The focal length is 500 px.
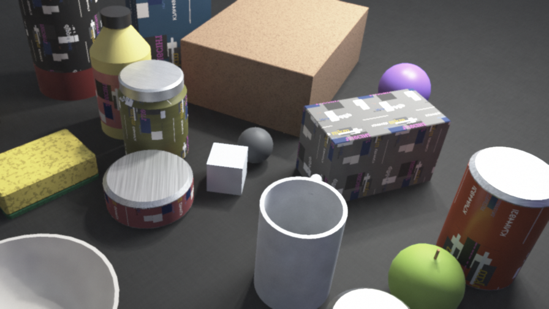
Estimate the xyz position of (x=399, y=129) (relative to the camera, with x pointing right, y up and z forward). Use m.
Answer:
(0.123, 0.024, 0.496)

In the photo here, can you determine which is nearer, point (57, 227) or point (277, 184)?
point (277, 184)

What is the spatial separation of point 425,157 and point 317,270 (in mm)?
215

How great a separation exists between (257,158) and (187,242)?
127 mm

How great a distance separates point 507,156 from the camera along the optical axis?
42.6 centimetres

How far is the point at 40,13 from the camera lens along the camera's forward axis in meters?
0.566

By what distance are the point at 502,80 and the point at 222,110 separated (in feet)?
1.443

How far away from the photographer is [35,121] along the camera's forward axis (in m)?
0.598

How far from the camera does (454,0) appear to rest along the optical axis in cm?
103.1

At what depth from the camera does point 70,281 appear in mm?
409

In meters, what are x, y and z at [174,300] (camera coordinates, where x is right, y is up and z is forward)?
(-0.083, -0.121, 0.418)

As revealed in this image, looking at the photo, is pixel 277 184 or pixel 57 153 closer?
pixel 277 184

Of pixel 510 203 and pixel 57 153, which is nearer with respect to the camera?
pixel 510 203

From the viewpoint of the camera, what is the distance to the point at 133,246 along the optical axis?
1.507ft

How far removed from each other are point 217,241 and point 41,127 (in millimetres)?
273

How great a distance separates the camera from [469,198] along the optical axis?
414 millimetres

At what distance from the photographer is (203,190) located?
0.525 metres
